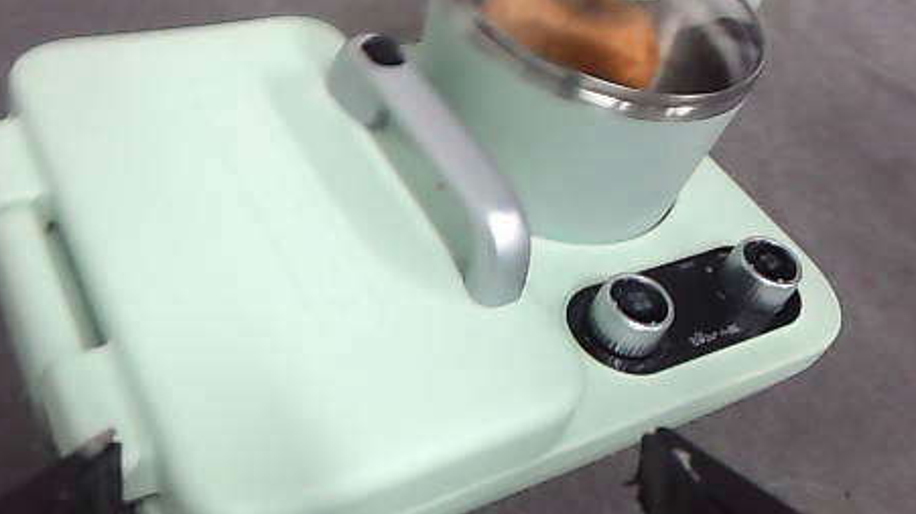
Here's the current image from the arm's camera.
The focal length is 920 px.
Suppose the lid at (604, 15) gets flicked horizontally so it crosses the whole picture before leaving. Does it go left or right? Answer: Left.
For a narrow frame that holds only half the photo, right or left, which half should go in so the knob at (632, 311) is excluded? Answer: Left.
